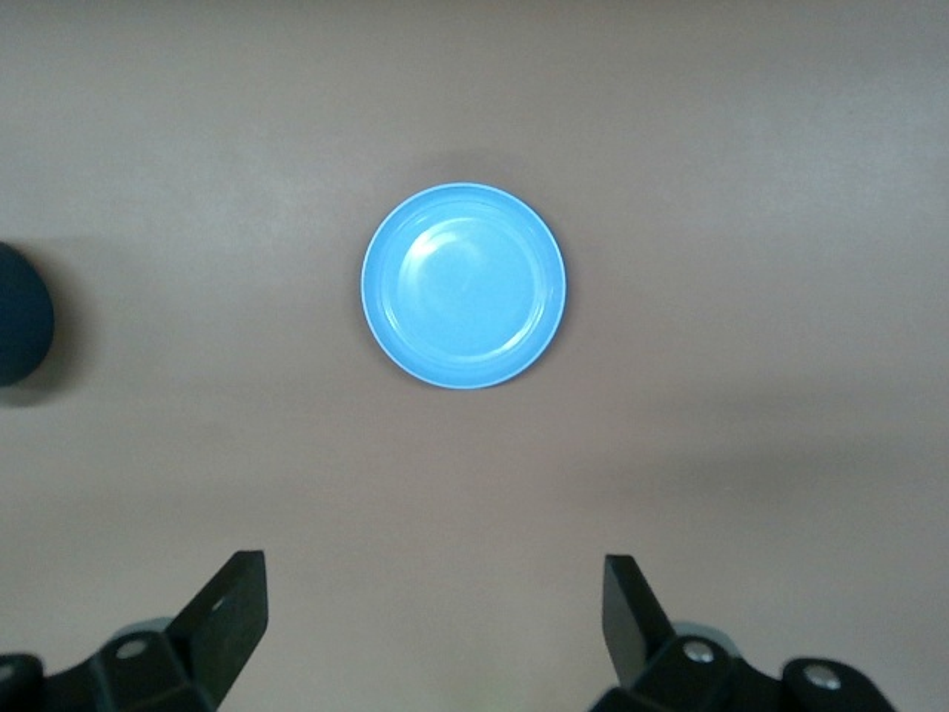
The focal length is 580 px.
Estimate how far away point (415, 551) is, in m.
0.624
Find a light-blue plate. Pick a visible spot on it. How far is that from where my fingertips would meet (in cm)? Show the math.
Where the fingertips would meet: at (440, 567), depth: about 16.4 cm
Light-blue plate: at (463, 267), depth: about 56.4 cm
Forward = object depth - fingertip depth = 56.4 - 16.4 = 40.0 cm
Right of the fingertips: about -0.4 cm
Down from the fingertips: about -14.9 cm
Total distance = sqrt(forward^2 + right^2 + down^2) = sqrt(40.0^2 + (-0.4)^2 + (-14.9)^2) = 42.7 cm
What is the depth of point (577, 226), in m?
0.563
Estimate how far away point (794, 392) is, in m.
0.576
